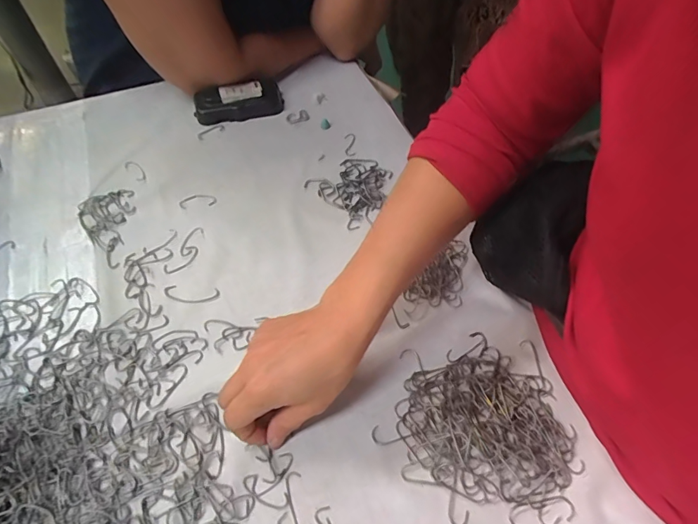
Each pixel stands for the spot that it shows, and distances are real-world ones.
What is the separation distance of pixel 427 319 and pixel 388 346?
47 mm

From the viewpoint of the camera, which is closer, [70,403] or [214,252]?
[70,403]

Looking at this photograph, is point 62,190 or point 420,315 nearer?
point 420,315

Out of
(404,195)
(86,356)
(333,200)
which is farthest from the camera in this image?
(333,200)

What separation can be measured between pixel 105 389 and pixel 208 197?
0.215 metres

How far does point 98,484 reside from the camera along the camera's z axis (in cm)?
32.8

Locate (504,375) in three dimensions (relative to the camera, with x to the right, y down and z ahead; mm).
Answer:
(132, 95, 364)

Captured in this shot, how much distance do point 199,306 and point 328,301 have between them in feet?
0.505

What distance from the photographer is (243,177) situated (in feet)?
1.656

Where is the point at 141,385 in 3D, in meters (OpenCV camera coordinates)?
(-0.170, 0.101, 0.369)

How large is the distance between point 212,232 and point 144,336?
0.403ft

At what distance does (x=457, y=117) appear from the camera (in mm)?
329

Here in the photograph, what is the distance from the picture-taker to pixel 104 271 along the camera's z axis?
43.3cm

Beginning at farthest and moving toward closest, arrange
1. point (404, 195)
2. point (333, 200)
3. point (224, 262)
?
point (333, 200) → point (224, 262) → point (404, 195)

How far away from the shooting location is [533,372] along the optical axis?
0.364 metres

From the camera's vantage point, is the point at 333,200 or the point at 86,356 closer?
the point at 86,356

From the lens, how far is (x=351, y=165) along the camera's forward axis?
0.512m

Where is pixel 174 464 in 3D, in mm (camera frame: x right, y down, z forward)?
(-129, 151, 334)

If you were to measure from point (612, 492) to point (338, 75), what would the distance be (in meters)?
0.572

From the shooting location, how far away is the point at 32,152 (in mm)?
517

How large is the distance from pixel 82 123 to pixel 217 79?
171 millimetres

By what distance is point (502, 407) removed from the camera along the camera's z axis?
1.115ft

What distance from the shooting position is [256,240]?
17.96 inches
